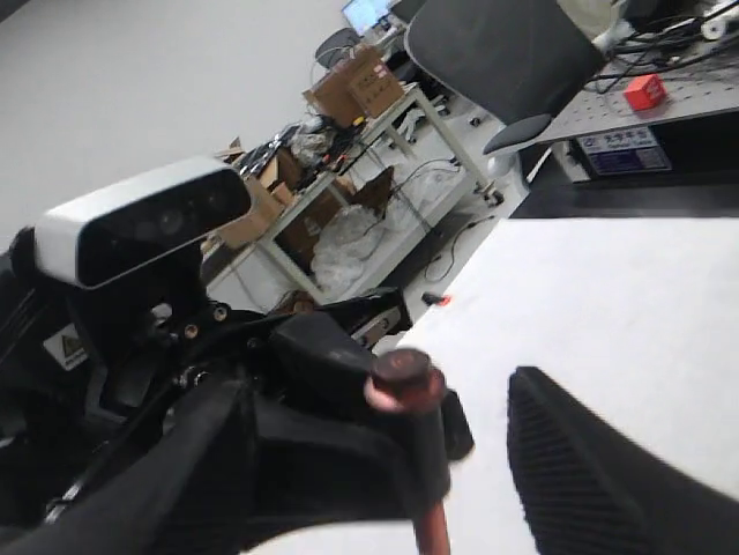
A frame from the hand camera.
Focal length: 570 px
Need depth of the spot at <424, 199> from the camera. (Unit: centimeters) 177.6 cm.
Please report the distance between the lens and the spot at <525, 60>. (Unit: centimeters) 117.9 cm.
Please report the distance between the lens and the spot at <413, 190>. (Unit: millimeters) 1788 mm.
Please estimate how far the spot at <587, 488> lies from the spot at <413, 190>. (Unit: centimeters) 172.5 cm.
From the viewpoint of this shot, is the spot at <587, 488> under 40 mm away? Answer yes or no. No.
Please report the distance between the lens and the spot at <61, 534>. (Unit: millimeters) 72 mm.
